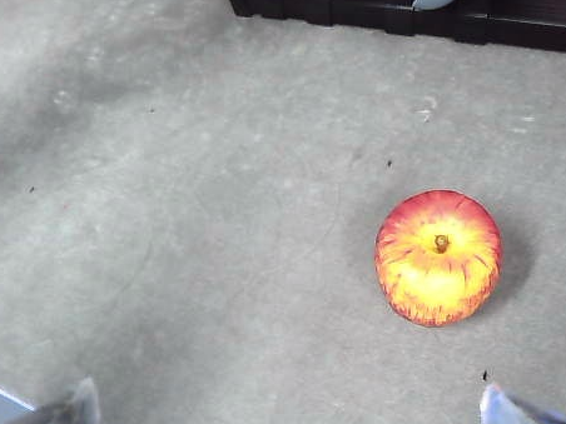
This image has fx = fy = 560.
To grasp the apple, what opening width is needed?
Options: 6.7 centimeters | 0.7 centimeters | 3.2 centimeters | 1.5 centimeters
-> 6.7 centimeters
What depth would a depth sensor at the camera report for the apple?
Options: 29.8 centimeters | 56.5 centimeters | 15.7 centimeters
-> 29.8 centimeters
